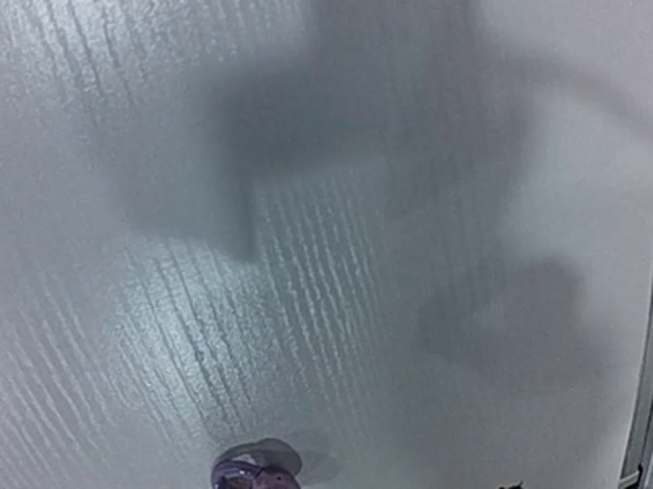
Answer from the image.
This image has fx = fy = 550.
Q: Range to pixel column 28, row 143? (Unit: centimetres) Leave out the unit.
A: 11.0
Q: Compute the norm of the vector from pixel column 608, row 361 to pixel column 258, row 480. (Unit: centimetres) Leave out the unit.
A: 12.3
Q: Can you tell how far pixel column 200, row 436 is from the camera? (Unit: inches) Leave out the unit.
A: 5.9
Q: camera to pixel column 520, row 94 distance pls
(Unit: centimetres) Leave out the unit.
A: 12.7
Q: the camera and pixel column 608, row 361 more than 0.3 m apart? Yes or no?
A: No
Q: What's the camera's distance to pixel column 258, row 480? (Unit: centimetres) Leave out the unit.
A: 15.4
